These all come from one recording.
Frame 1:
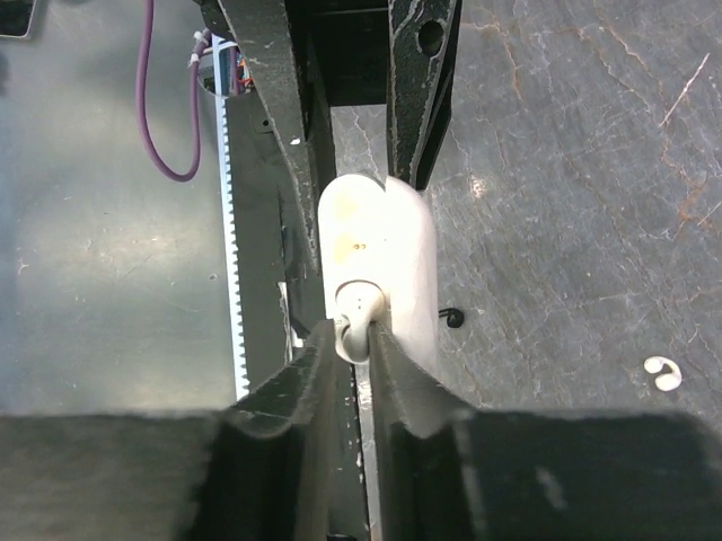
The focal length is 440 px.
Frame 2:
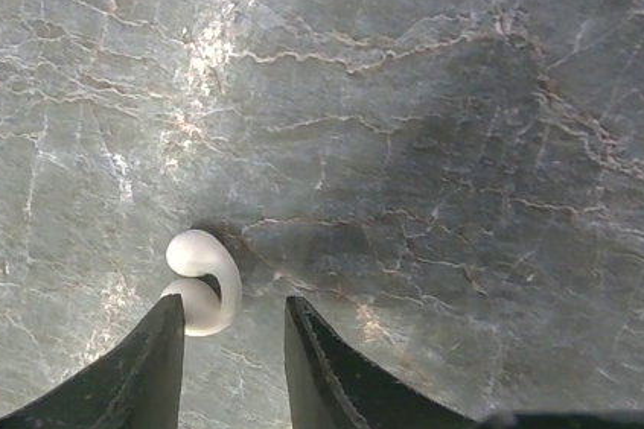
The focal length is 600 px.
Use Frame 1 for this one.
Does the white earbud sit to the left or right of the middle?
right
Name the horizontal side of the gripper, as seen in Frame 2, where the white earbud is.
left
